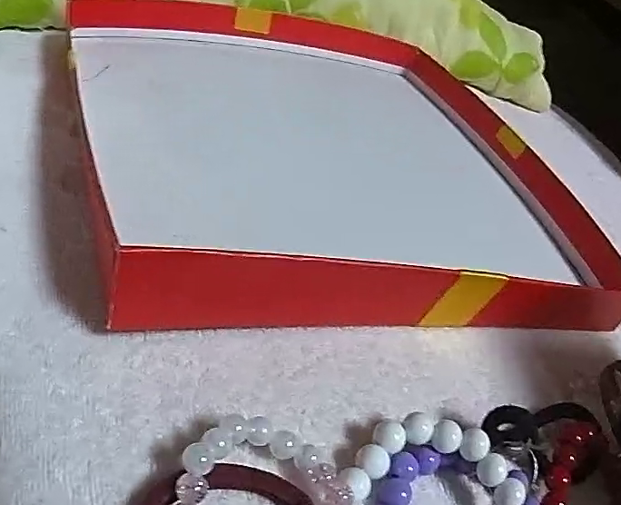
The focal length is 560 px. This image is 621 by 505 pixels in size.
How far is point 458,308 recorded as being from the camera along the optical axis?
8.03 inches

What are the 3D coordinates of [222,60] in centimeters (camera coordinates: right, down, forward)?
(-4.7, -12.3, 33.6)

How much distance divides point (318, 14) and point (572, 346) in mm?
307

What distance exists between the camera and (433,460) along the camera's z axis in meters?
0.15

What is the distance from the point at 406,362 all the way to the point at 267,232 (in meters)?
0.07

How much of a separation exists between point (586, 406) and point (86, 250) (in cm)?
21.2

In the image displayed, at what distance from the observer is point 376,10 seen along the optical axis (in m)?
0.44

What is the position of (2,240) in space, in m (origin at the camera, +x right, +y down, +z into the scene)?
(-0.105, -0.008, 0.174)

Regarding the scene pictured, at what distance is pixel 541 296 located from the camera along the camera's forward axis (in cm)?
21.8

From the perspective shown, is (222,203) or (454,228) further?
(454,228)

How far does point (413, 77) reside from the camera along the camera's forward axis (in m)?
0.43

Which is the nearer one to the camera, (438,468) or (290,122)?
(438,468)

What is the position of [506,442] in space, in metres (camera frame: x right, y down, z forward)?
(0.066, 0.056, 0.166)

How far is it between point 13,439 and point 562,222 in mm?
307

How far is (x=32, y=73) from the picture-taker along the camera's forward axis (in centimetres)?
28.1

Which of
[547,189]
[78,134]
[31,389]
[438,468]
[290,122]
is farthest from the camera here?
[547,189]

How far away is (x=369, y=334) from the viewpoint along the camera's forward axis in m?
0.19

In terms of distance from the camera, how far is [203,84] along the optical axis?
0.30 metres

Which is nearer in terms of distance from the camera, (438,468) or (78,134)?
(438,468)

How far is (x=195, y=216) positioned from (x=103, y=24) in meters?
0.21

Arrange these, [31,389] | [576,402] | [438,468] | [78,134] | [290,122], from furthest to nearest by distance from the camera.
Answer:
[290,122] > [78,134] > [576,402] > [438,468] > [31,389]

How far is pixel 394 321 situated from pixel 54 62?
0.25m

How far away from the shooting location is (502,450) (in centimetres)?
16.4
